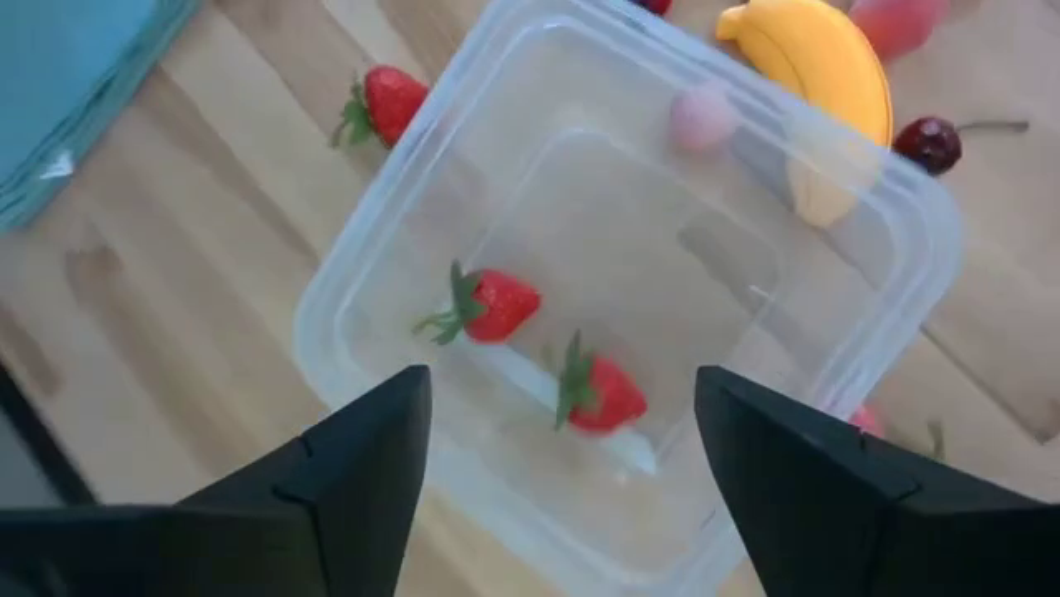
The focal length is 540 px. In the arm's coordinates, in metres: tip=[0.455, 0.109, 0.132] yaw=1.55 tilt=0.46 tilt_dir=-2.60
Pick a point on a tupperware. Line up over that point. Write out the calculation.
Tupperware: pixel (535, 183)
Going straight down, the gripper lands at: (629, 348)
Offset right in the image ≈ -0.043 m
Offset up in the image ≈ 0.074 m
Image right, in the arm's axes = (cos(yaw), sin(yaw)) = (cos(1.55), sin(1.55)) = (0.021, 1.000)
Image up, in the arm's axes = (-sin(yaw), cos(yaw)) = (-1.000, 0.021)
Move = offset right * image right + offset up * image up = -0.043 * (0.021, 1.000) + 0.074 * (-1.000, 0.021) = (-0.075, -0.041) m
Target = tip + move = (0.455, 0.109) + (-0.075, -0.041) = (0.380, 0.068) m
Distance to move = sqrt((-0.075)^2 + (-0.041)^2) = 0.085 m
Lined up before the move (within 0.02 m)? 0.085 >= 0.02, so no
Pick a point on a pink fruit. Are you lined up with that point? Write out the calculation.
Pink fruit: pixel (903, 38)
Going straight down, the gripper lands at: (629, 348)
Offset right in the image ≈ 0.104 m
Offset up in the image ≈ 0.119 m
Image right, in the arm's axes = (cos(yaw), sin(yaw)) = (cos(1.55), sin(1.55)) = (0.021, 1.000)
Image up, in the arm's axes = (-sin(yaw), cos(yaw)) = (-1.000, 0.021)
Move = offset right * image right + offset up * image up = 0.104 * (0.021, 1.000) + 0.119 * (-1.000, 0.021) = (-0.117, 0.106) m
Target = tip + move = (0.455, 0.109) + (-0.117, 0.106) = (0.338, 0.215) m
Distance to move = sqrt((-0.117)^2 + 0.106^2) = 0.158 m
Lined up (within 0.02 m)? 0.158 >= 0.02, so no
